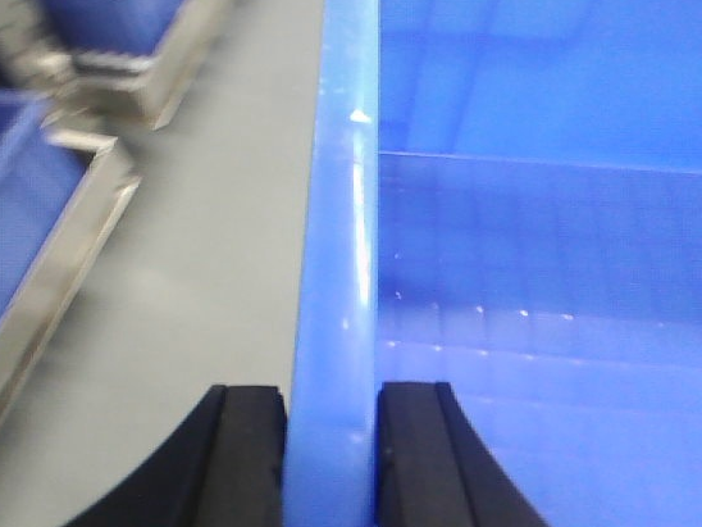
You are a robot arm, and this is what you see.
point 655,139 or point 445,23 in front: point 445,23
point 326,403 or point 589,507 in front: point 326,403
point 350,128 or point 651,71 in front: point 350,128
point 604,466 depth from viewpoint: 275 mm
point 326,403 → point 655,139 length: 284 mm
distance between point 589,507 and point 445,23: 204 mm
Euclidean distance point 350,128 to point 651,71: 198 mm
